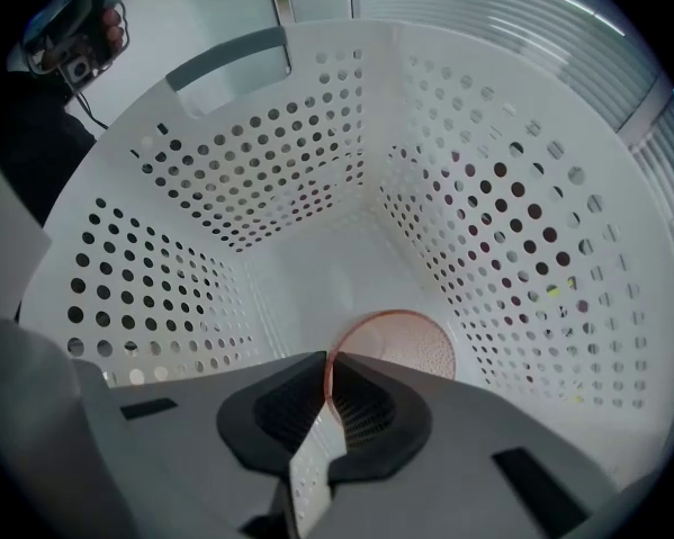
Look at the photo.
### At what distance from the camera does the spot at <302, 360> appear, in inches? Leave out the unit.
3.7

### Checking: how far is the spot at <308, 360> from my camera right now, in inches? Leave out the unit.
3.7

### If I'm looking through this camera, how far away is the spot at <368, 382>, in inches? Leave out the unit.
3.0

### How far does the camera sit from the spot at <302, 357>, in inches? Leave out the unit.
3.8

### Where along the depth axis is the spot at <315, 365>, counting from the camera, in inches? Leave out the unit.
3.7

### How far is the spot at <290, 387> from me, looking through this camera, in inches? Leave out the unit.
3.1

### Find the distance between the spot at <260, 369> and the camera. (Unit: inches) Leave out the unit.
3.2

